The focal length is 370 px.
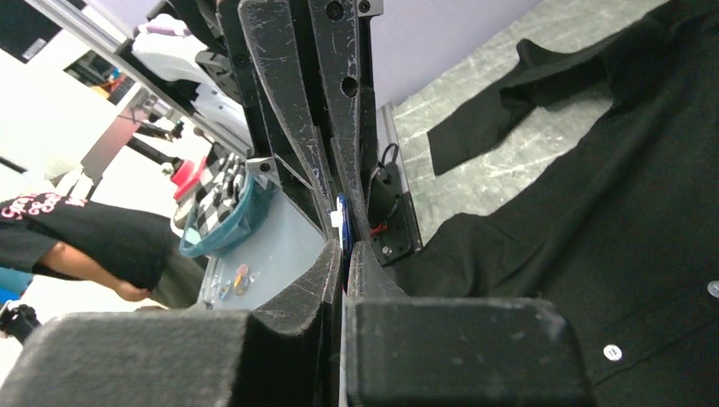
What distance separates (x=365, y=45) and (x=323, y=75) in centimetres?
4.2

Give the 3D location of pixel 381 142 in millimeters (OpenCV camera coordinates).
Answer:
(30, -115, 708)

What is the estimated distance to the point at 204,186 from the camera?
0.938 m

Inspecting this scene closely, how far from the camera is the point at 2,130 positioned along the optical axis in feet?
8.199

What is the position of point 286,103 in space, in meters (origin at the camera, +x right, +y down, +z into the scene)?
(-0.036, -0.044, 0.165)

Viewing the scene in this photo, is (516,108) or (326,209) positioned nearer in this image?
(326,209)

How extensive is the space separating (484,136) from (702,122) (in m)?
0.234

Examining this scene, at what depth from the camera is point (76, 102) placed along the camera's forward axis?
9.650 feet

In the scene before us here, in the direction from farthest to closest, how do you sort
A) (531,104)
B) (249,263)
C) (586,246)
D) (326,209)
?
(249,263) → (531,104) → (586,246) → (326,209)

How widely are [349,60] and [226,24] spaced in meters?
0.058

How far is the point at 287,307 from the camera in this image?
78mm

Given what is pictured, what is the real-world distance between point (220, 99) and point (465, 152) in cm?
34.7

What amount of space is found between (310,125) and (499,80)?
19.09 inches

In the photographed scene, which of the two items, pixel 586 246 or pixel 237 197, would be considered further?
pixel 237 197

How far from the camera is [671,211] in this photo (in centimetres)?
31.8

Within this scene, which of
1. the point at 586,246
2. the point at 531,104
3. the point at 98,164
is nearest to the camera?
the point at 586,246

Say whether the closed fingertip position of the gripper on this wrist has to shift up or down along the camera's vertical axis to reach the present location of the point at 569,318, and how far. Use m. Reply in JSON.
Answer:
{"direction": "down", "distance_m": 0.086}

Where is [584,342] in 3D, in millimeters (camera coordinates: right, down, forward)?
(185, 119, 309)

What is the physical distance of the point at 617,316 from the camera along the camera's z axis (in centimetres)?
30.3

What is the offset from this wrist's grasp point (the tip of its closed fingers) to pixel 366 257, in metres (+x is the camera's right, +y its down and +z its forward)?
(0.006, -0.001, -0.032)

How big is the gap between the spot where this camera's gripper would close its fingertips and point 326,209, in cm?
2.2

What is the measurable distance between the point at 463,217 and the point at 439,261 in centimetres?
6.0

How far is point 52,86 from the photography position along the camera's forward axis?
284.2 cm

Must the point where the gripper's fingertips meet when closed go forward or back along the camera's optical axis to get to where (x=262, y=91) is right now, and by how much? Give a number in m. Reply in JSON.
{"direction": "forward", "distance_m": 0.033}

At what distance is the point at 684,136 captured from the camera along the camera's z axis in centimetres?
34.5

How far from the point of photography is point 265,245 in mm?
773

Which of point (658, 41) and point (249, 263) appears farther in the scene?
point (249, 263)
